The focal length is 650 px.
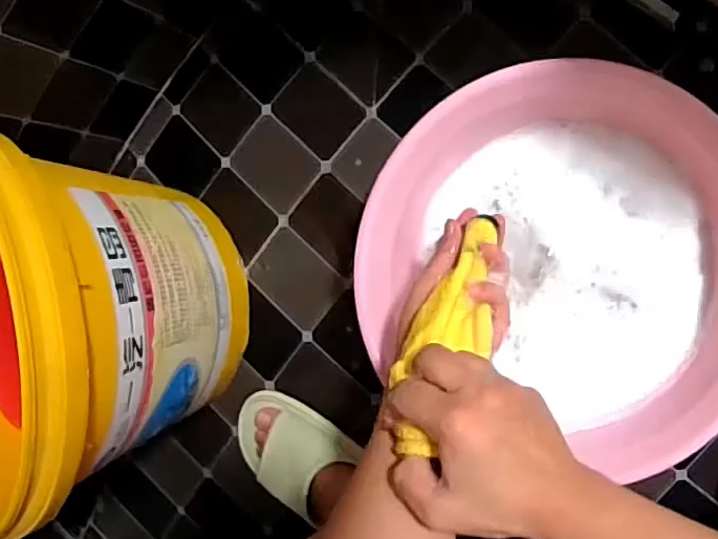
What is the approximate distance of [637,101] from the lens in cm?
48.0

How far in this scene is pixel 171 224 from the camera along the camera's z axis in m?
0.589

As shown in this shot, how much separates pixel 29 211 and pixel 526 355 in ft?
1.478

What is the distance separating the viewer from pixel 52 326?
0.384 meters

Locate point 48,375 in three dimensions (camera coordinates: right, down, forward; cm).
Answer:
(-20.7, 6.5, 38.0)

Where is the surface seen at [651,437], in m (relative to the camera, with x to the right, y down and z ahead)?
(0.250, 0.151, 0.513)

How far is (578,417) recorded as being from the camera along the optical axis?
0.587 metres

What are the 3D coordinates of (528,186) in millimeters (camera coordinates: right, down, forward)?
(155, -77, 581)

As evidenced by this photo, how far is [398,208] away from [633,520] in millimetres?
318

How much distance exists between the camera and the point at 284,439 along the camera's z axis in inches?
25.94

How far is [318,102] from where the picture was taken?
0.678 m

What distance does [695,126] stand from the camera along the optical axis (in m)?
0.475

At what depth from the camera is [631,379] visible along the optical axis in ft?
1.883

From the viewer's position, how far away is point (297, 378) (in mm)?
887
